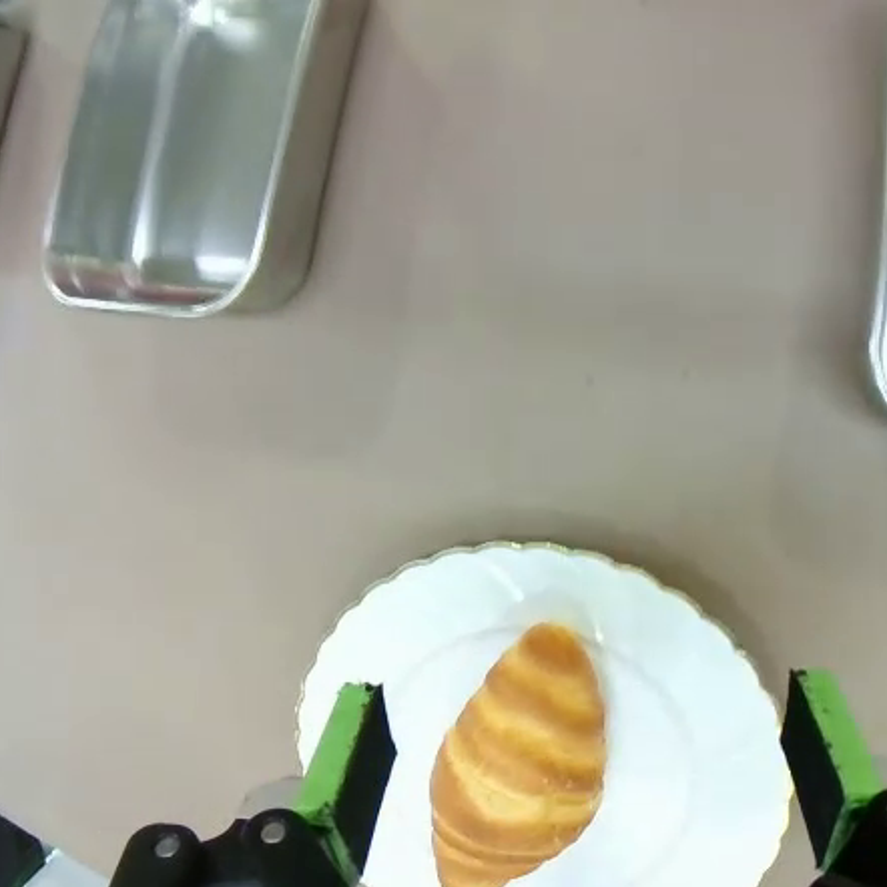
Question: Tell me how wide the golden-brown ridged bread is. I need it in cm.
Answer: around 6.8 cm

